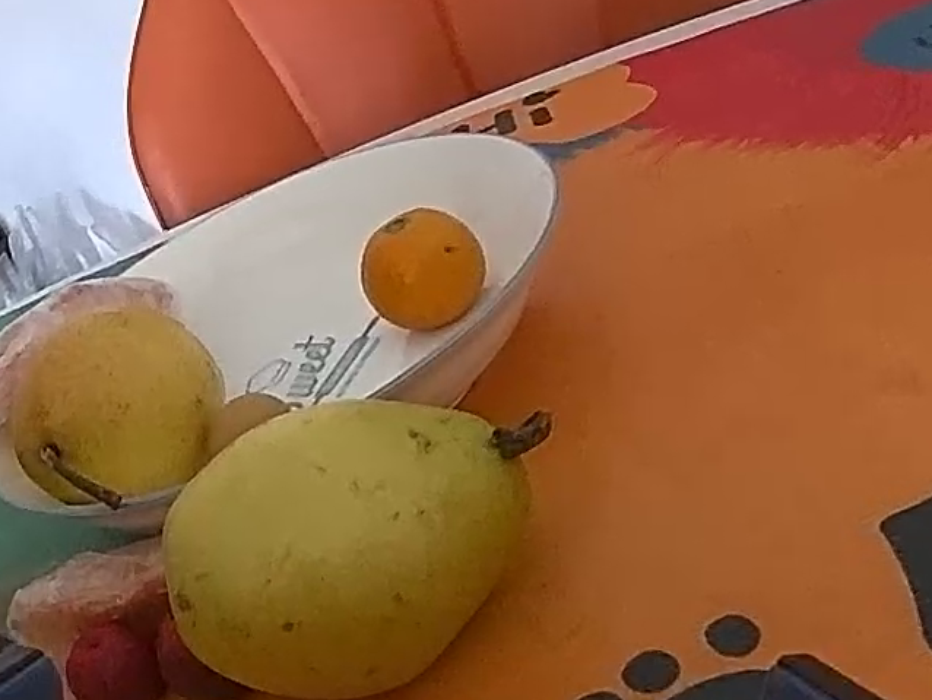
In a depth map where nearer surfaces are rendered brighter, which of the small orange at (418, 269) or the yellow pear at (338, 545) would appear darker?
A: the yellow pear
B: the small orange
B
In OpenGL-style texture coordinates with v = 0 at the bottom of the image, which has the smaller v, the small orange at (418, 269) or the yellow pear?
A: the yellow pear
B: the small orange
A
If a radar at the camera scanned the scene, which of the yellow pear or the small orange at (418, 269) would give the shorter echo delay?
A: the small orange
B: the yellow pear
B
